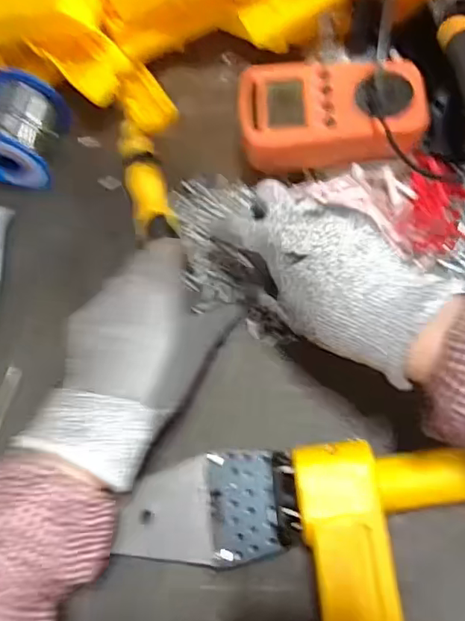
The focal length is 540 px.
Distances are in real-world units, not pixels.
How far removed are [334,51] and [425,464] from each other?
323 mm

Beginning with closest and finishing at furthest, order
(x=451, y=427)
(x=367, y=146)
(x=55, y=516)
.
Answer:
(x=451, y=427) < (x=55, y=516) < (x=367, y=146)

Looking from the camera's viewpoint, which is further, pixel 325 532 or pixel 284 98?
pixel 284 98

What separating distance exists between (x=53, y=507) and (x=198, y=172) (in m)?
0.283

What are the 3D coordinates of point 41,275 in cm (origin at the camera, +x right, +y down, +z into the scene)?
(-14.5, -2.4, 44.2)

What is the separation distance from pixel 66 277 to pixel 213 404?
0.162 metres

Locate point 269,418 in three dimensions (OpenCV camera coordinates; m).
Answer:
(0.029, 0.080, 0.381)

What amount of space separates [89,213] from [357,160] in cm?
22.2

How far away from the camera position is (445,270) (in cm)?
39.0

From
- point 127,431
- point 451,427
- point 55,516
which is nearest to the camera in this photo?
point 451,427

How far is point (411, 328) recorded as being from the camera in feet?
0.838

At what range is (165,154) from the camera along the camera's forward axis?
45.7cm

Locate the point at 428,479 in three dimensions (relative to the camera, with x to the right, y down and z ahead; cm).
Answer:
(11.8, 10.3, 30.4)

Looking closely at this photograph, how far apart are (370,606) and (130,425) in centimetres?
16.7

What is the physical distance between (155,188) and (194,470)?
0.703ft

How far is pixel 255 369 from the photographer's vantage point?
0.388 m

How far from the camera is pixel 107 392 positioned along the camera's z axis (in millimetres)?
314

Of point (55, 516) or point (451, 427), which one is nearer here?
point (451, 427)

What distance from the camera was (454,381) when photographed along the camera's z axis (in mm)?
237

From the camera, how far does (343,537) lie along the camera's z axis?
293 millimetres

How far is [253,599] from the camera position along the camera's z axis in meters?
0.326

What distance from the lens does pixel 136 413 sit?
0.306m
